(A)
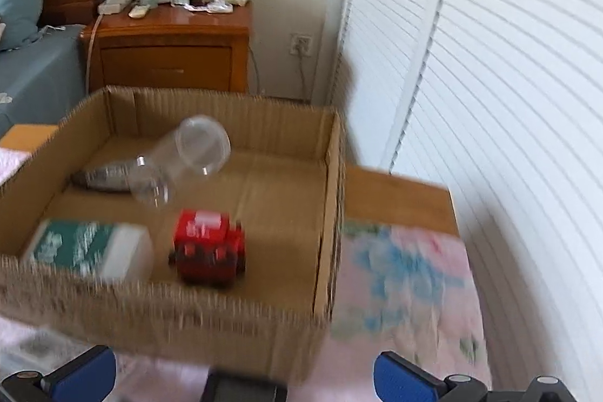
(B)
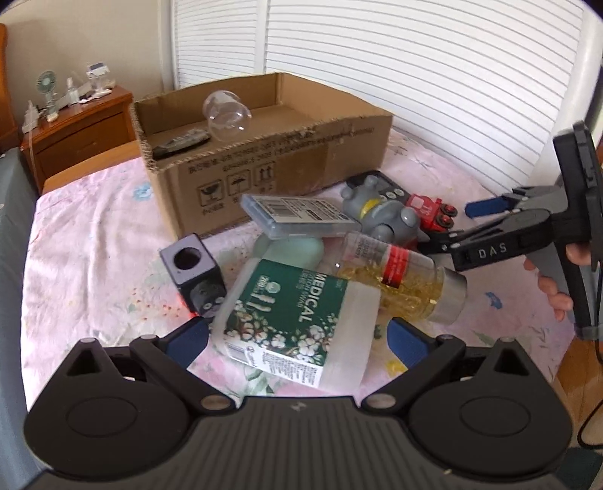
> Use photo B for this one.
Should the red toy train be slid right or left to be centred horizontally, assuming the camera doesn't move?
Left.
